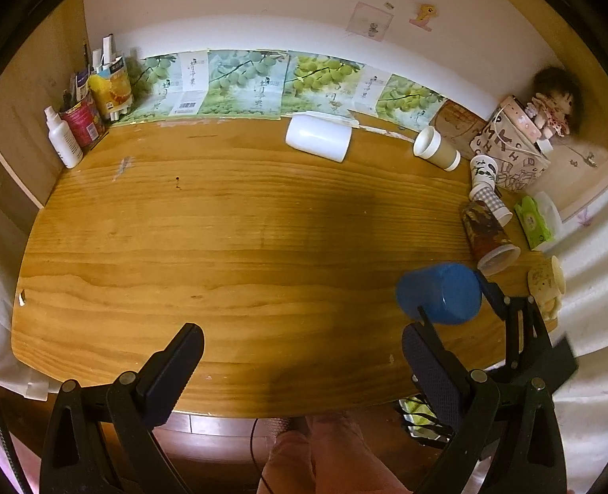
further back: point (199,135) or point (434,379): point (199,135)
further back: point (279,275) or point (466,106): point (466,106)
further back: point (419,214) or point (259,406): point (419,214)
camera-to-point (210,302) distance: 24.1 cm
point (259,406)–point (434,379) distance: 19.9 cm
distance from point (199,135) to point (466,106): 59.5 cm
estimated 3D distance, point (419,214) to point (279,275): 24.4 cm
